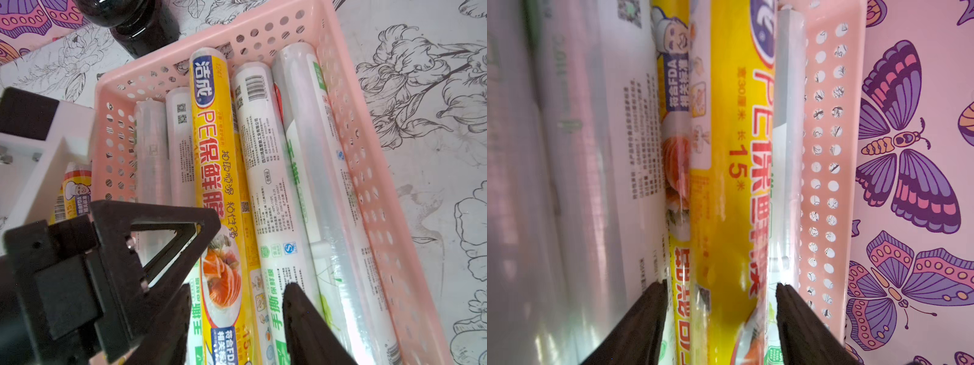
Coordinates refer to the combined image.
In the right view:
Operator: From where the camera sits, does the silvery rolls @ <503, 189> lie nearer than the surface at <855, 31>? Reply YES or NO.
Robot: YES
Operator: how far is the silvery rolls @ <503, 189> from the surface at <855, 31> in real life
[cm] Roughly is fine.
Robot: 22
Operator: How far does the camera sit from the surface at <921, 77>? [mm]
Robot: 359
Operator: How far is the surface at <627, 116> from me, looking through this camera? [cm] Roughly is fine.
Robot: 8
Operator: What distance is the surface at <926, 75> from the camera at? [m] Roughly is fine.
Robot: 0.35
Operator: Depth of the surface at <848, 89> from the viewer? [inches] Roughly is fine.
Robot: 6
